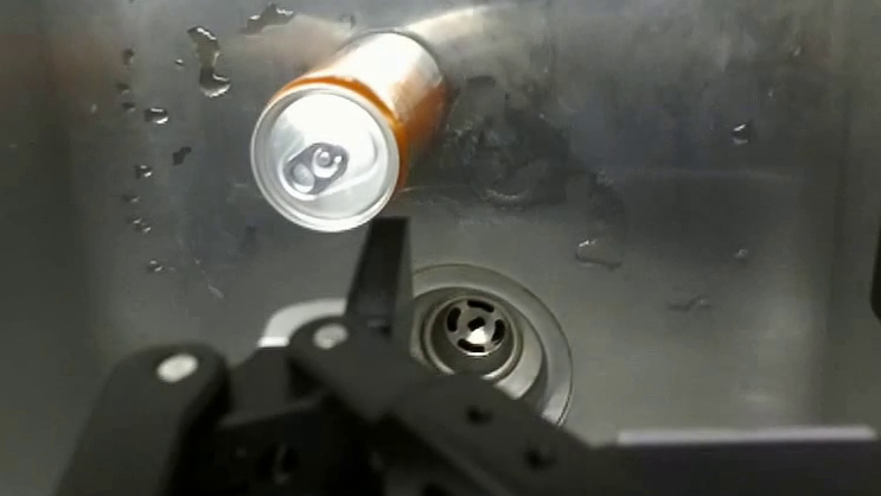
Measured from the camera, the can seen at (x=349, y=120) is 30 cm away.
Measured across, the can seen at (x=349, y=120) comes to 5 cm.
